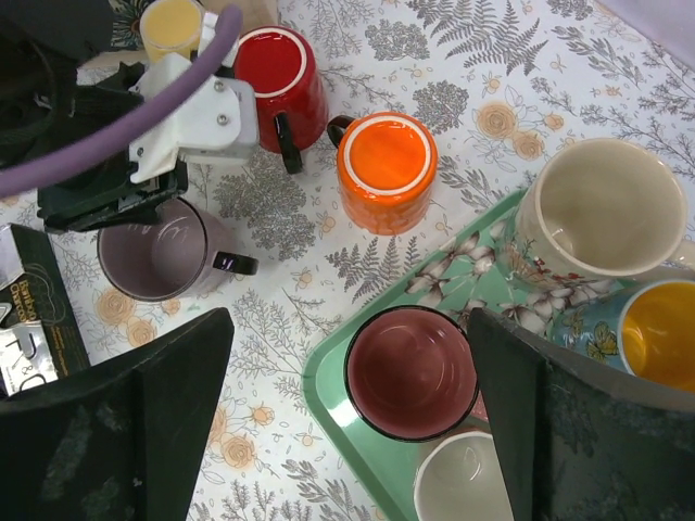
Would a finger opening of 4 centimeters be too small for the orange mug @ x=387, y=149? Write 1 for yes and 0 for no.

1

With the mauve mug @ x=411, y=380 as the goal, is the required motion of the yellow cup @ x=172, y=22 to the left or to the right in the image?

Right.

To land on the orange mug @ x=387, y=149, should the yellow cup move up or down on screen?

Down.

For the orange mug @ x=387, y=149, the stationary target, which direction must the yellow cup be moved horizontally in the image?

Right.

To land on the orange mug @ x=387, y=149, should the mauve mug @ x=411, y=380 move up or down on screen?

Up.

